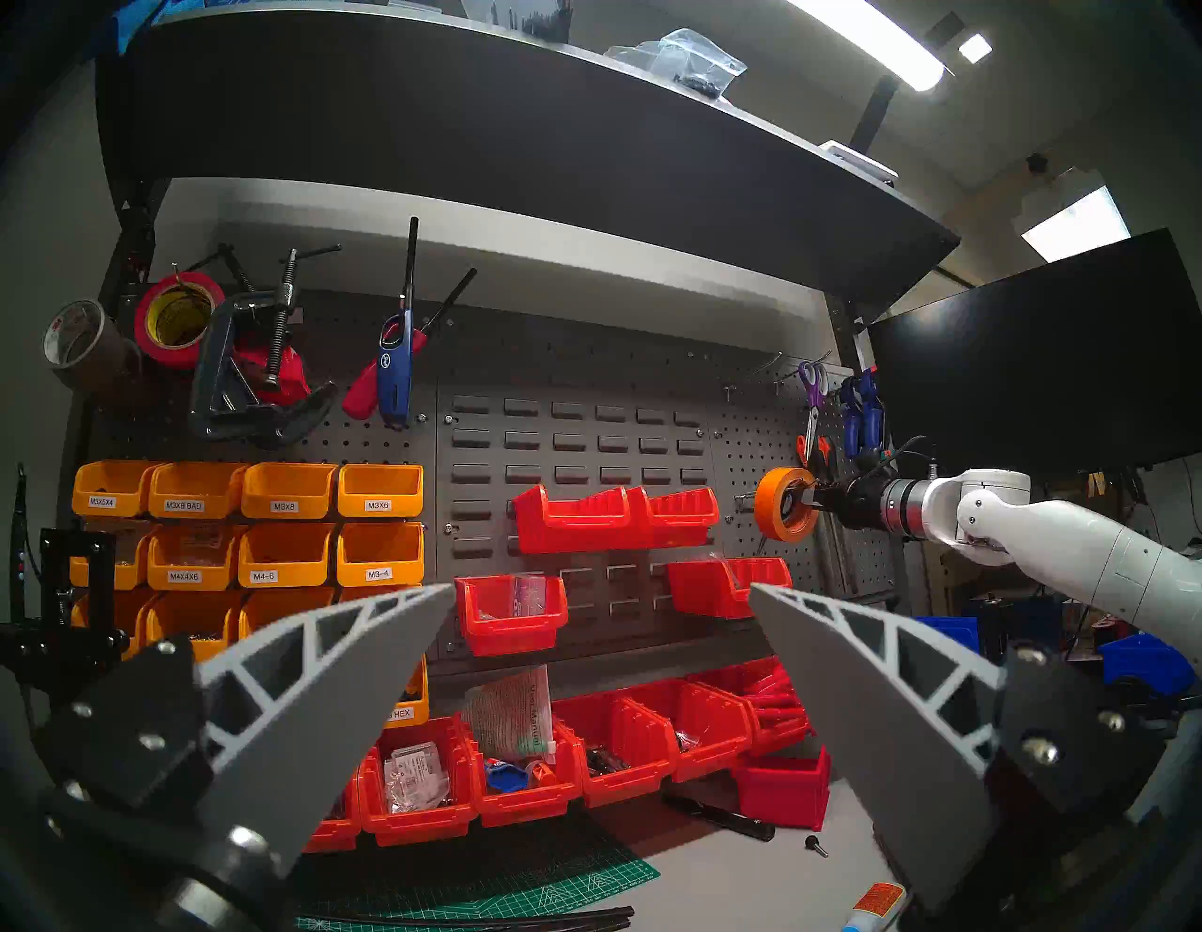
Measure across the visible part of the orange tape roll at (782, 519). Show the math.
Physical size ≈ 11.4 cm
Opposite edges: (785, 467), (785, 542)
Size in the image = 542 − 467 = 75 px
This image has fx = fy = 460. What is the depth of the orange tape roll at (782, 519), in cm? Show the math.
Distance = focal length × physical size / size in the image = 460 × 11.4 / 75 = 69.9 cm
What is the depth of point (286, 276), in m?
0.449
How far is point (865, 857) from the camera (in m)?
0.379
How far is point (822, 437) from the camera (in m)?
0.900
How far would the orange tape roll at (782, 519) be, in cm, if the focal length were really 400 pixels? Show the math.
Distance = focal length × physical size / size in the image = 400 × 11.4 / 75 = 60.8 cm
